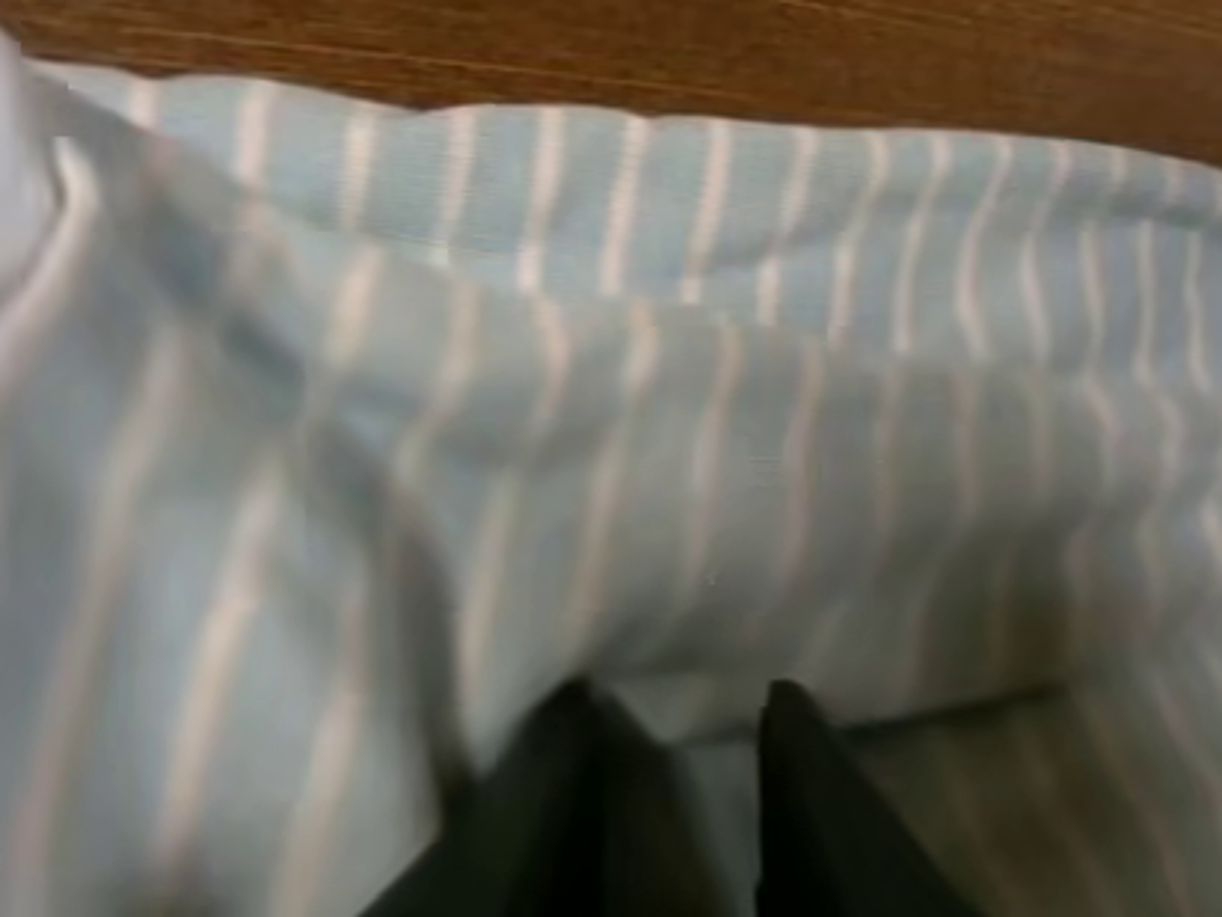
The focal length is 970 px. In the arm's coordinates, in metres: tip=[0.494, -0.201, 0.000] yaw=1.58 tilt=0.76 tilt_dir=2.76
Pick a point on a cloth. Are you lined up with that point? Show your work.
Cloth: pixel (398, 413)
Going straight down, the gripper lands at: (644, 719)
Error right in the image ≈ -0.028 m
Error up in the image ≈ 0.031 m
Image right, in the arm's axes = (cos(yaw), sin(yaw)) = (cos(1.58), sin(1.58)) = (-0.009, 1.000)
Image up, in the arm's axes = (-sin(yaw), cos(yaw)) = (-1.000, -0.009)
Move = error right * image right + error up * image up = -0.028 * (-0.009, 1.000) + 0.031 * (-1.000, -0.009) = (-0.031, -0.028) m
New position = tip + move = (0.494, -0.201) + (-0.031, -0.028) = (0.463, -0.229) m
Distance to move = sqrt((-0.031)^2 + (-0.028)^2) = 0.042 m
Lined up (within 0.02 m)? 0.042 >= 0.02, so no
